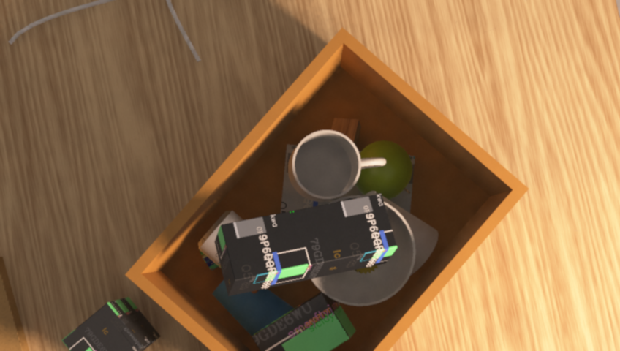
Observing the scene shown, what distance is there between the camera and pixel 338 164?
1.843 metres

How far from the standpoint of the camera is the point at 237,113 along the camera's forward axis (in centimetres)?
193.4

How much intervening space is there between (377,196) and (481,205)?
26.0 cm

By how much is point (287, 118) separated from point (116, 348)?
1.232ft

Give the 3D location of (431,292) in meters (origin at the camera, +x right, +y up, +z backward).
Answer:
(0.146, -0.142, -1.702)

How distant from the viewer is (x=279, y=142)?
192.9cm

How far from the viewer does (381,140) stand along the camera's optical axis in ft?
6.097

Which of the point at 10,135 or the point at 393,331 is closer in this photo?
the point at 393,331

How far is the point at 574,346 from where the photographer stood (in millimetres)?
1917

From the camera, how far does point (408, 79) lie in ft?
6.353

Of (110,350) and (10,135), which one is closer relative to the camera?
(110,350)

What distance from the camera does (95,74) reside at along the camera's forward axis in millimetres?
1937

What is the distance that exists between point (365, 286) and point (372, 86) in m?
0.269

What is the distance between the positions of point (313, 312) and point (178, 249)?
24.8 cm

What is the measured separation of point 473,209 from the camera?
1.924 m

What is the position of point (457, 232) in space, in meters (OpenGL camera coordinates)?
(0.201, -0.078, -1.923)

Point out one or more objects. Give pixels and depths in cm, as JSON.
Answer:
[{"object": "mug", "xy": [327, 165], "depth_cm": 184.2}]
